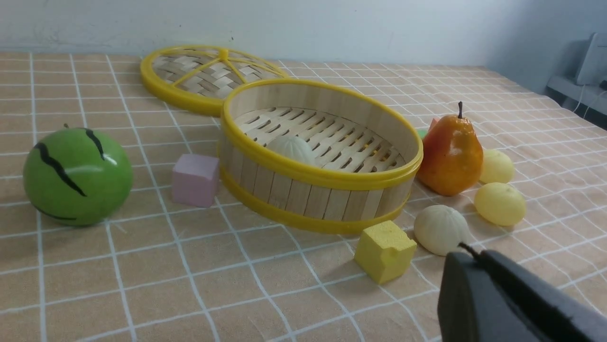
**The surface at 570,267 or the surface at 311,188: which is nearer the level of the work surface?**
the surface at 570,267

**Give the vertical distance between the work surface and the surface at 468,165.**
48 millimetres

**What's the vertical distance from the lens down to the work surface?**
248 millimetres

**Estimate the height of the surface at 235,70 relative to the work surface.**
32 millimetres

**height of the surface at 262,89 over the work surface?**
55 millimetres

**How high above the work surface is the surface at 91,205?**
32 millimetres

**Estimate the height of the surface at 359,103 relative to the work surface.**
54 millimetres

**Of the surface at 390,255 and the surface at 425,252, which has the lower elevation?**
the surface at 425,252

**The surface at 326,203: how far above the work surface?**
32 millimetres

